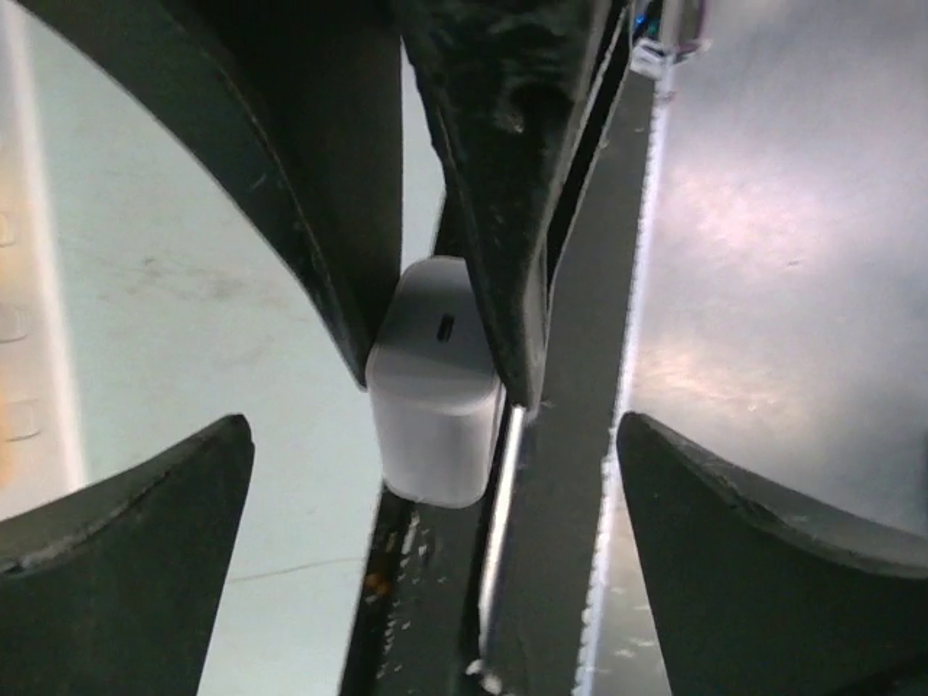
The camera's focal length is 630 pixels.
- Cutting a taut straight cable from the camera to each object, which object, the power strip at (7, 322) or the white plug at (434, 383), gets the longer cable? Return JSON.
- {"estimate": "the power strip"}
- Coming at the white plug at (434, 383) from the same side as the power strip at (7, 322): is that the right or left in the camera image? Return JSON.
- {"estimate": "left"}
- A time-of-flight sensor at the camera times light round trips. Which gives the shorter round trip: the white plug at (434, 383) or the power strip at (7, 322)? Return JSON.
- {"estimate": "the white plug"}
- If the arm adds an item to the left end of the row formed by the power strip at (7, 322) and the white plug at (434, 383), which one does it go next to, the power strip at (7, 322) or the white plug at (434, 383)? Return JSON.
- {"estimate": "the power strip"}
